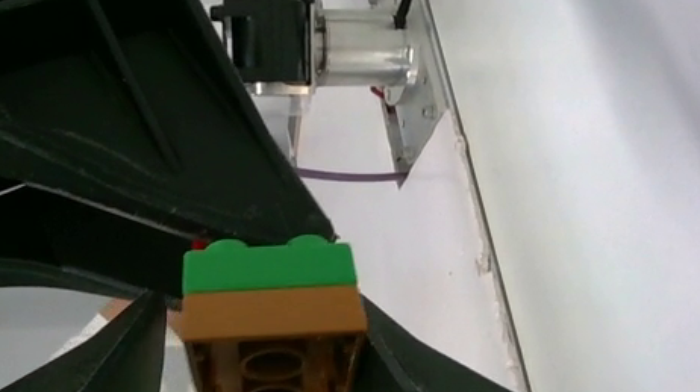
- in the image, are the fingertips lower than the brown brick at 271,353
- No.
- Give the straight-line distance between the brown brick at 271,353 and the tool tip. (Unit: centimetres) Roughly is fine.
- Approximately 4cm.
